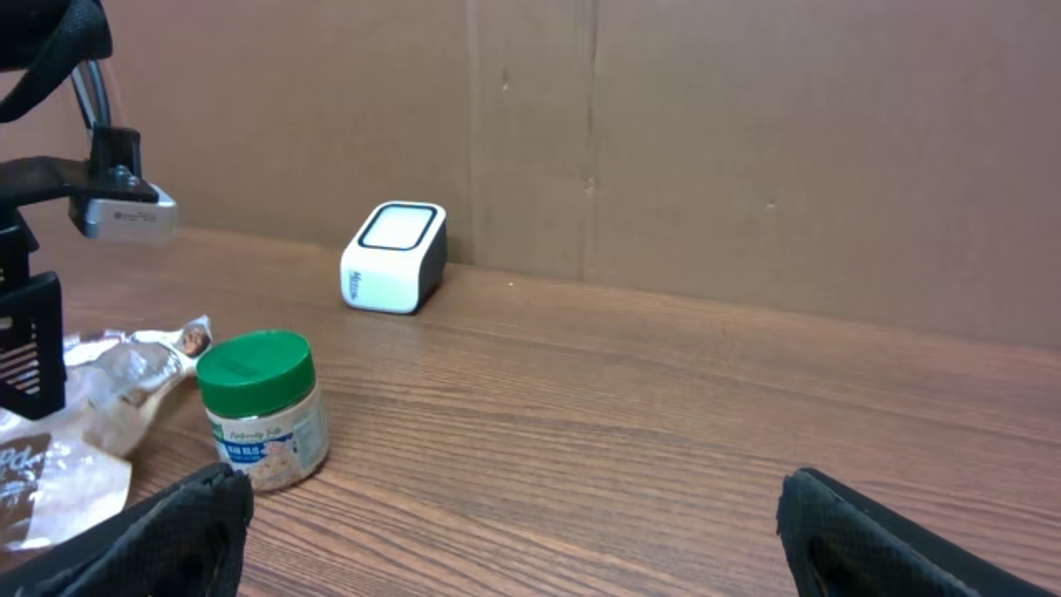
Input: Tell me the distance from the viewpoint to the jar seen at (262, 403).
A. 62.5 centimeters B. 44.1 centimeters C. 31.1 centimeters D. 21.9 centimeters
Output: C. 31.1 centimeters
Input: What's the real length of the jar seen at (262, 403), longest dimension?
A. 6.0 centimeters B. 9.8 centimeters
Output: B. 9.8 centimeters
